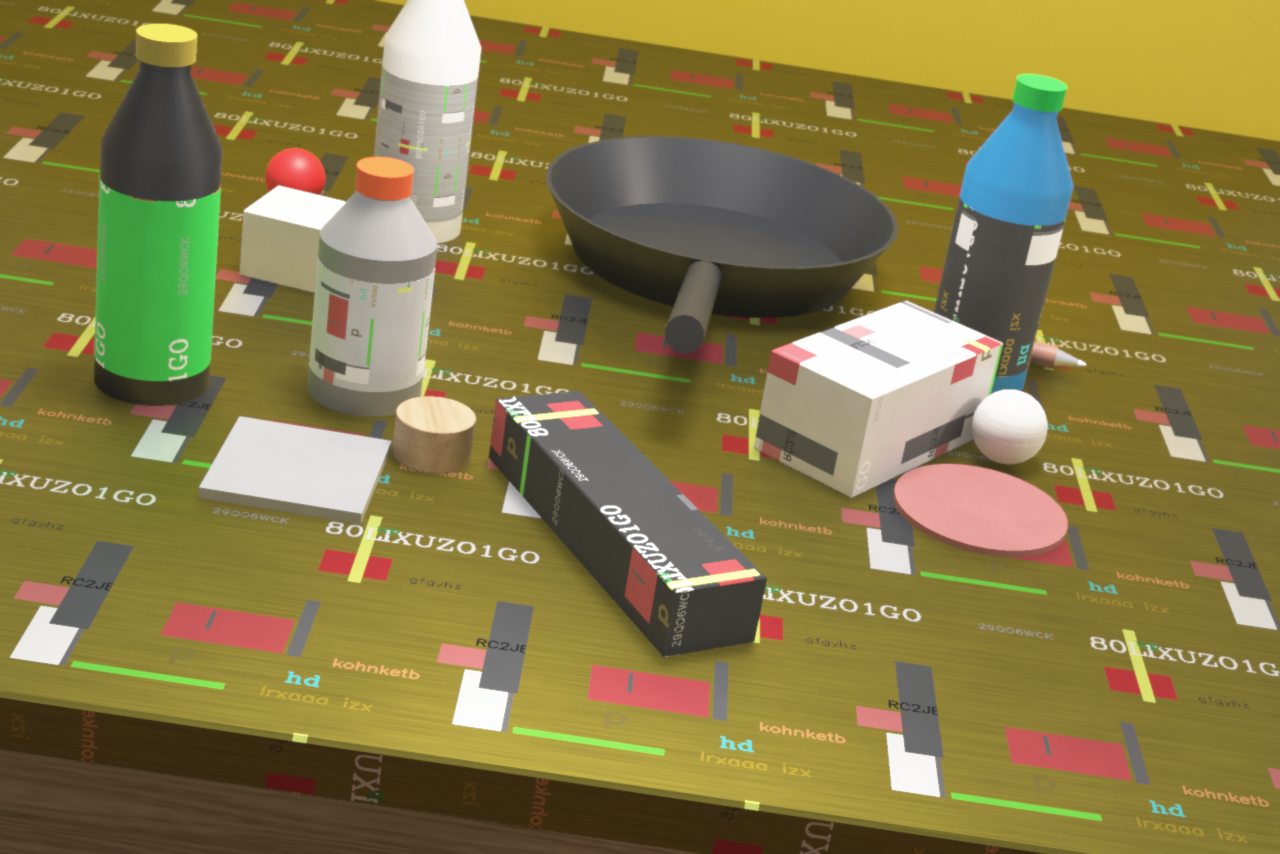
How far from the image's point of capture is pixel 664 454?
115.1cm

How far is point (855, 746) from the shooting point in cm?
92.3

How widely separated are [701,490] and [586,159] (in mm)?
411

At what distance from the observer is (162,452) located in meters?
1.07

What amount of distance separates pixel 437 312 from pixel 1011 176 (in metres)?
0.36

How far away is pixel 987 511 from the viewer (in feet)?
3.73

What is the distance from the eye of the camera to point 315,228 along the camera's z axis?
1259mm

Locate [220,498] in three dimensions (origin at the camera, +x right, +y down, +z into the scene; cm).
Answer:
(-20.9, 3.6, 103.5)

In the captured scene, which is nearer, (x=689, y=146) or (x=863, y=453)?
(x=863, y=453)

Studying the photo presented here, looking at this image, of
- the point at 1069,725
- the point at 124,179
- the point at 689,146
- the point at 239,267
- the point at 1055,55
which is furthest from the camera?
the point at 1055,55

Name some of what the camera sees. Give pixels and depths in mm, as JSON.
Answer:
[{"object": "bottle", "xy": [372, 296], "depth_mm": 1108}, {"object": "ball", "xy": [1009, 427], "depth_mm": 1176}]

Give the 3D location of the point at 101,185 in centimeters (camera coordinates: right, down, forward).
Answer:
(-27.9, -12.5, 107.6)

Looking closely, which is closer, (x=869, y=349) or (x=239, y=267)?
(x=869, y=349)

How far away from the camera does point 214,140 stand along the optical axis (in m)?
1.08

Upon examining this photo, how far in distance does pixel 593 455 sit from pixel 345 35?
0.82m

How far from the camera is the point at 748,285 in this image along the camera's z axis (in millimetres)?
1314

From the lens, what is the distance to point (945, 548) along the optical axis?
1100 mm

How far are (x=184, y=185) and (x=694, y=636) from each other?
1.160 feet
